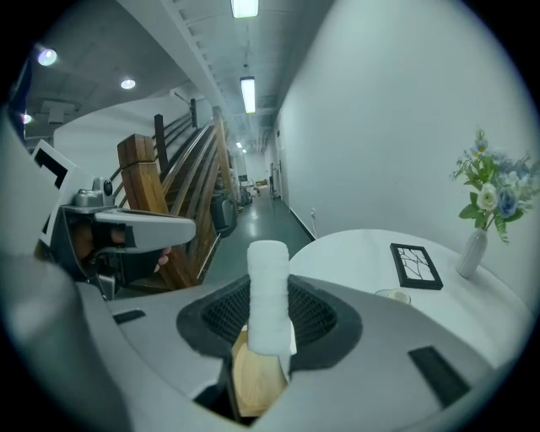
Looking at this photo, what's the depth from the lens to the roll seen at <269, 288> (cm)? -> 9.4
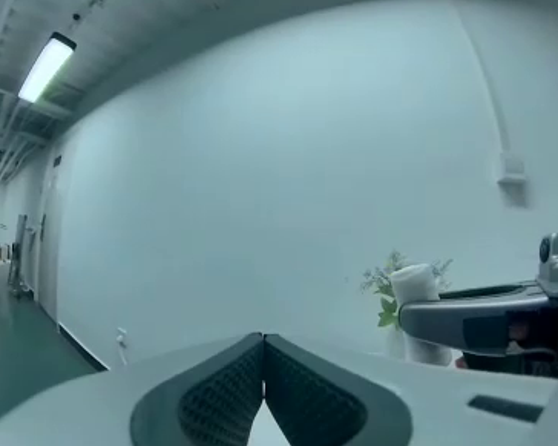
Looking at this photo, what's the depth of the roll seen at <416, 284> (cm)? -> 16.2
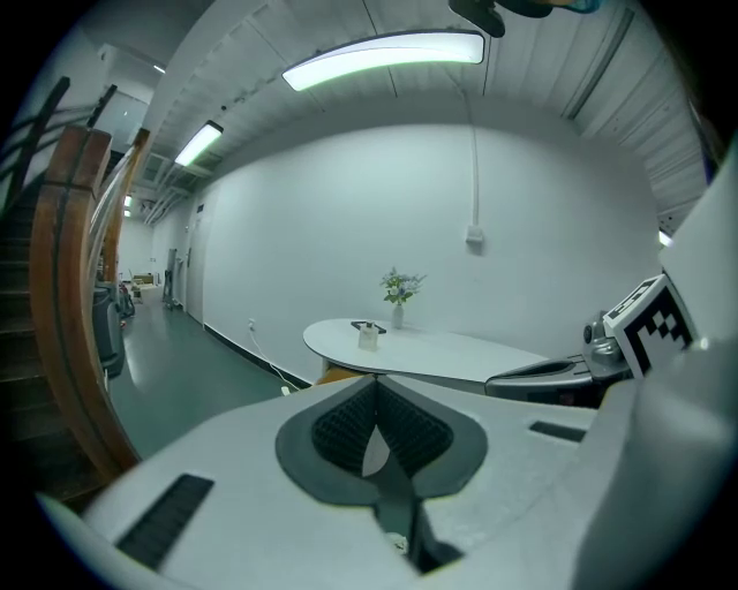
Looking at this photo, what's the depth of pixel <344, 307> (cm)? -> 115.0
